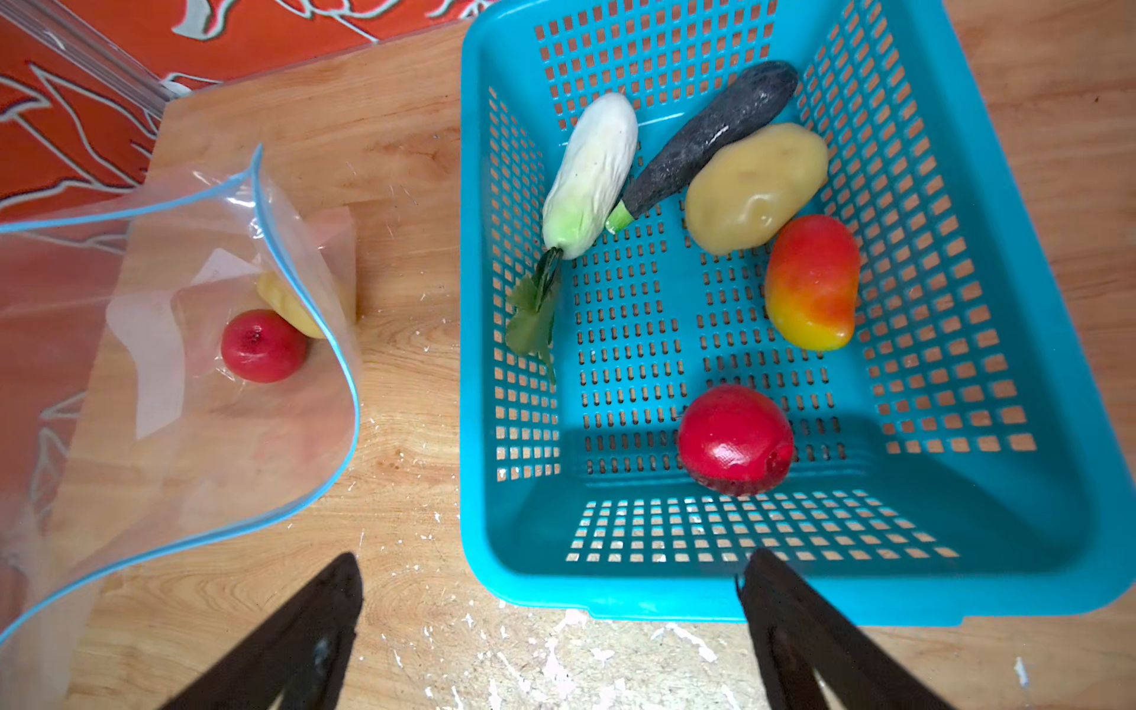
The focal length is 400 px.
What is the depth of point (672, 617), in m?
0.171
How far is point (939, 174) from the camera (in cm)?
19.4
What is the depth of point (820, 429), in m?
0.262
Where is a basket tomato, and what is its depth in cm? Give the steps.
Position in the image: (734, 439)
Endpoints: (715, 490), (759, 393)
Size in the image = √((759 - 715)² + (490 - 393)²) = 107 px
True size ≈ 5.8 cm
Distance from the camera = focal length · true size / size in the image = 400 · 5.8 / 107 = 21.7 cm
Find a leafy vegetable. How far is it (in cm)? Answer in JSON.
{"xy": [590, 175], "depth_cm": 29.0}
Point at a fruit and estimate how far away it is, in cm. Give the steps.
Position in the image: (811, 283)
Endpoints: (804, 349), (821, 215)
Size in the image = √((821 - 804)² + (349 - 215)²) = 135 px
True size ≈ 7.8 cm
Distance from the camera = focal length · true size / size in the image = 400 · 7.8 / 135 = 23.1 cm
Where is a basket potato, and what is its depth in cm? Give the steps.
Position in the image: (756, 187)
Endpoints: (719, 150), (788, 221)
Size in the image = √((788 - 719)² + (221 - 150)²) = 99 px
True size ≈ 6.3 cm
Distance from the camera = focal length · true size / size in the image = 400 · 6.3 / 99 = 25.5 cm
